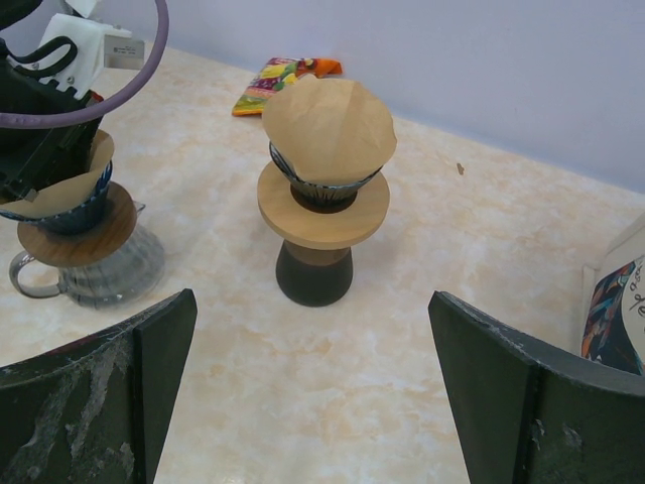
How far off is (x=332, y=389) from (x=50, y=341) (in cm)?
29.3

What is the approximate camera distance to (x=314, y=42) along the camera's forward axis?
0.65m

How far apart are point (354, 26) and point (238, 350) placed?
1.662ft

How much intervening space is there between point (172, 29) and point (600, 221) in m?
0.79

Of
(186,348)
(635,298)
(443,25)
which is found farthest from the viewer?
(443,25)

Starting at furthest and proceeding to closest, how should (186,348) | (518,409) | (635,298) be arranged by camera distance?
(635,298), (186,348), (518,409)

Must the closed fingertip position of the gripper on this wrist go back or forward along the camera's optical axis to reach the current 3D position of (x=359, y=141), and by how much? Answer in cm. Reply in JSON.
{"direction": "forward", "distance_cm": 14.4}

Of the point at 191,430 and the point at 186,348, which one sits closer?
the point at 186,348

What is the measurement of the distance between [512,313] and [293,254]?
269 mm

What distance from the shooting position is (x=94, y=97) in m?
0.29

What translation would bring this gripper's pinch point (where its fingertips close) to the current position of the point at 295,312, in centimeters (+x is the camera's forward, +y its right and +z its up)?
(29.3, -2.6, -5.4)

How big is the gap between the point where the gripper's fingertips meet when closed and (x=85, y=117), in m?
0.19

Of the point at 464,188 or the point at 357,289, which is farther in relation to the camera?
the point at 464,188

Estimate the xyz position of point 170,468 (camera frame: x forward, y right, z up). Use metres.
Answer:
(0.345, -0.134, -0.197)

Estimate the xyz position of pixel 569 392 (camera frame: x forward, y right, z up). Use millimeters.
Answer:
(68, 43, -26)

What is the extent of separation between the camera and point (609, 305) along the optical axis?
362 millimetres

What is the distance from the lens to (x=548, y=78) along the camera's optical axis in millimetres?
551

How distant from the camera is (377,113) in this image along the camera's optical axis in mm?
309

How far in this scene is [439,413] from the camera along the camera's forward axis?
0.39 metres

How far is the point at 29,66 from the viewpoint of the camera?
0.28 meters

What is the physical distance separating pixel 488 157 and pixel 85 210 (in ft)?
1.83

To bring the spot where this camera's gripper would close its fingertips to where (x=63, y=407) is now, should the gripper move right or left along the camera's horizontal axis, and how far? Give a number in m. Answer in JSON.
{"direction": "left", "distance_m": 0.043}

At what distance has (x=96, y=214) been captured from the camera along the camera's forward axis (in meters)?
0.35

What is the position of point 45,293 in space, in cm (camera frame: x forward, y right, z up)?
(43.2, -30.6, -5.4)

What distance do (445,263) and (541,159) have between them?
293 millimetres

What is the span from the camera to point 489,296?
0.47m

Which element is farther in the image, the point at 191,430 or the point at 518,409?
the point at 191,430
